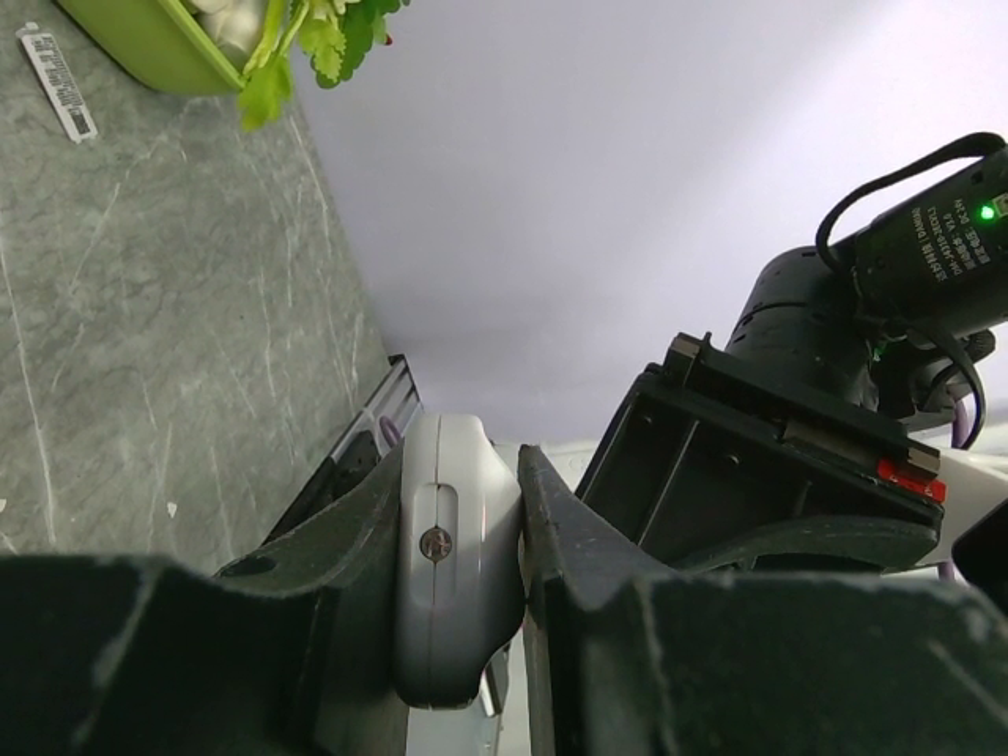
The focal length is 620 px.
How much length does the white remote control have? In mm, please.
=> 46 millimetres
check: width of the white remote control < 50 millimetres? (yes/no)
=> Yes
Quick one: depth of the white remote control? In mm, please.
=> 95 millimetres
